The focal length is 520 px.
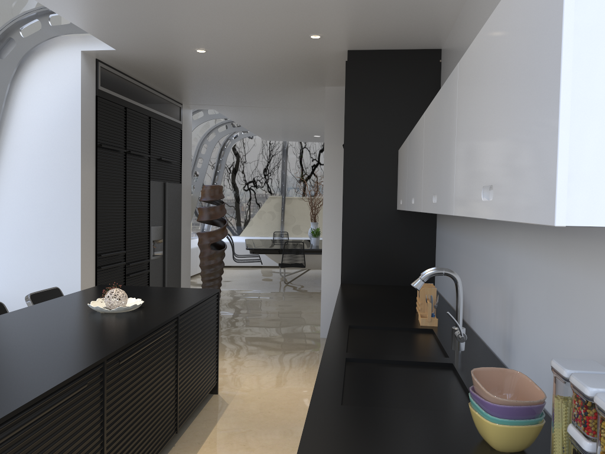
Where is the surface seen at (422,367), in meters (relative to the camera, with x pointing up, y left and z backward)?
(-0.62, -0.53, -2.32)

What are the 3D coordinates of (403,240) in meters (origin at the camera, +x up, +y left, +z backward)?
(-0.12, -0.88, -4.57)

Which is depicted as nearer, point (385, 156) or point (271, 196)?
point (385, 156)

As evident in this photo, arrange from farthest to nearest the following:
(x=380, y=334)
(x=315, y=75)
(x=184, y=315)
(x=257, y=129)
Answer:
(x=257, y=129) > (x=315, y=75) > (x=184, y=315) > (x=380, y=334)

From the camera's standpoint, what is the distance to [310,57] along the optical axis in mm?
4828

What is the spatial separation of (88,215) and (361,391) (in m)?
3.77

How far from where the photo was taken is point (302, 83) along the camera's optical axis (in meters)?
5.84

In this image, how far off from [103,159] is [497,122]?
4650 millimetres

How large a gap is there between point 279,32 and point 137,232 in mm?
2965

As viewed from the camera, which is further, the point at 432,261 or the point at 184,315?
the point at 432,261

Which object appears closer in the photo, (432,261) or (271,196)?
(432,261)

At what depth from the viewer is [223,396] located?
4.19 metres

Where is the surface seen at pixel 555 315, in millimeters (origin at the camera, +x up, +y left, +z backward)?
(-296, -848, -1755)

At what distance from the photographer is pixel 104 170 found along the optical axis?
17.1ft

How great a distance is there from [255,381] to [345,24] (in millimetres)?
3024

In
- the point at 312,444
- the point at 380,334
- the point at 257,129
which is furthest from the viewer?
the point at 257,129

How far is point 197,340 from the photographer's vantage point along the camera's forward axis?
3678 millimetres

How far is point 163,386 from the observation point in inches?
121

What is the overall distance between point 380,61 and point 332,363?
3074mm

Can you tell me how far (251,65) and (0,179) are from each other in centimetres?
260

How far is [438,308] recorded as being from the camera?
3.57m

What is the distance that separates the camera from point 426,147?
2584 mm

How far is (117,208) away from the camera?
5479 millimetres
